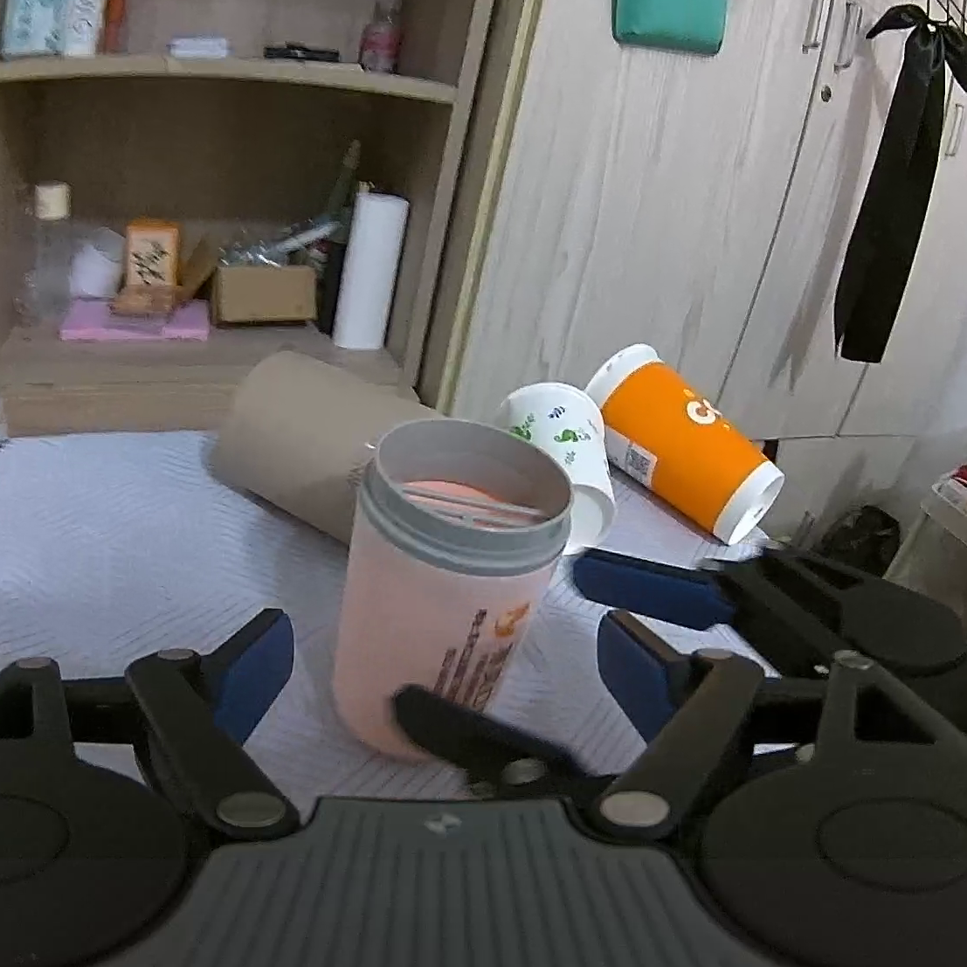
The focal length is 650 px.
Across, is the pink cup at (442,593) bigger than 0.9 in? Return JSON. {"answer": true}
Depth of the orange cup at (666,436) from the viewer? Give it in inches. Return JSON. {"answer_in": 16}
How distant is the orange cup at (666,436) from the pink cup at (442,593)? Give it in inches. Return JSON. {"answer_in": 11}
